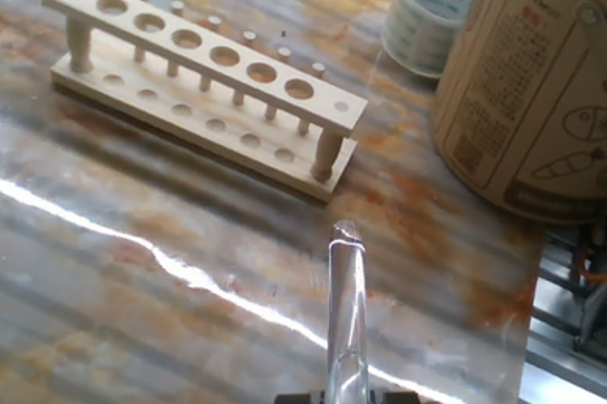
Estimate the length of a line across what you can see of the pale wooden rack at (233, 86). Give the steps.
True size ≈ 23.3 cm
Opposite edges: (67, 20), (354, 146)
Apparent size = √((354 - 67)² + (146 - 20)²) = 313 px
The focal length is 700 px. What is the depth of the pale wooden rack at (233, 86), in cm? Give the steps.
Distance from the camera = focal length · true size / apparent size = 700 · 23.3 / 313 = 52.1 cm
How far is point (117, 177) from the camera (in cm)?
51.1
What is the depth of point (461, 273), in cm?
53.5
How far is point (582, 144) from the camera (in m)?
0.515
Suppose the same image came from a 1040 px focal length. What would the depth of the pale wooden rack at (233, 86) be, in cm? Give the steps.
Distance from the camera = focal length · true size / apparent size = 1040 · 23.3 / 313 = 77.4 cm
